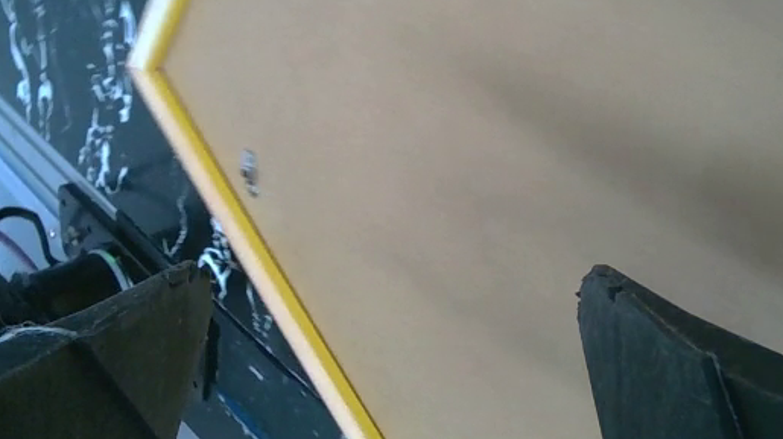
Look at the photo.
right of the claw: the board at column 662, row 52? (Y/N)
=> Y
How far does the hand have to reach forward to get level with the board, in meters? No need to be exact.
=> Looks like 0.07 metres.
